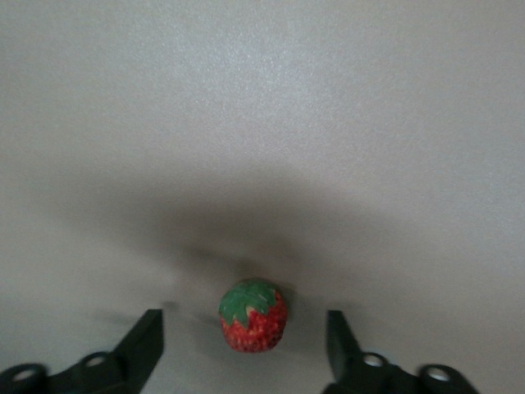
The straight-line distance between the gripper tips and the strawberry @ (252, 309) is 0.035 m.
